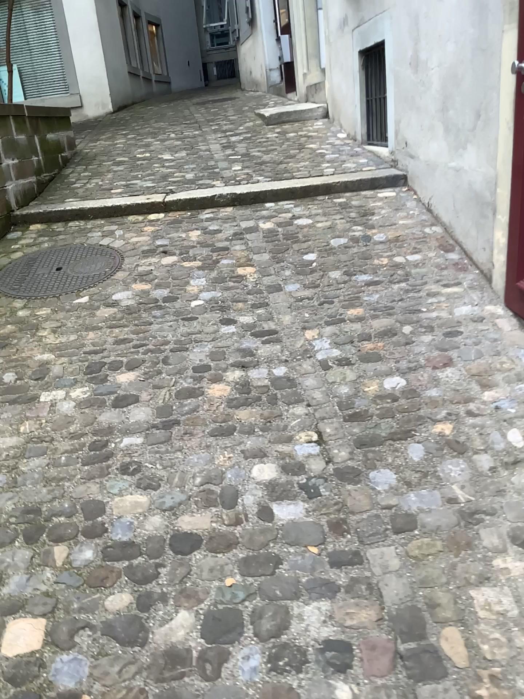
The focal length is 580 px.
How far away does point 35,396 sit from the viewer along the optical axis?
2.30 m

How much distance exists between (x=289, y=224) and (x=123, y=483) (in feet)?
7.35

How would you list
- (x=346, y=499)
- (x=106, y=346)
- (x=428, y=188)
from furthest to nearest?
(x=428, y=188), (x=106, y=346), (x=346, y=499)

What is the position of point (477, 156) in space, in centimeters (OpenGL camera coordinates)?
(101, 86, -270)

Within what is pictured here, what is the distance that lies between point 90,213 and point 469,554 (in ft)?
11.1

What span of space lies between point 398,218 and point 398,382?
1.67 meters

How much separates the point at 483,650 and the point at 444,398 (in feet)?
3.04

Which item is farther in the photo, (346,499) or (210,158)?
(210,158)

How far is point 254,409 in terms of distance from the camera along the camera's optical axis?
2176 millimetres

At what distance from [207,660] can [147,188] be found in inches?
140

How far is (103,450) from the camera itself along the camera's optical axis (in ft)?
6.61

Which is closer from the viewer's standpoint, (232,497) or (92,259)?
(232,497)

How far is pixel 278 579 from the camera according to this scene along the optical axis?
1.58m

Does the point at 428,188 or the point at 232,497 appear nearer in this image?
the point at 232,497

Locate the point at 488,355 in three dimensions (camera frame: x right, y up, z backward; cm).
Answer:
(91, -5, -232)

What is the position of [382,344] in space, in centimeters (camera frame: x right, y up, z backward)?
(52, -1, -247)

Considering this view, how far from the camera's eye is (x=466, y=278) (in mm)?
2891

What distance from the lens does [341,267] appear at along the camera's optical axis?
311 cm

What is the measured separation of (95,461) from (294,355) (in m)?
0.93

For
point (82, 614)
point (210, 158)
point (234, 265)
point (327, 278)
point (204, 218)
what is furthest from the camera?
point (210, 158)

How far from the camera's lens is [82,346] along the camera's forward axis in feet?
8.54

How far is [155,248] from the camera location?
11.5 ft

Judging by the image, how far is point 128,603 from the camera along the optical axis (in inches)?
60.6
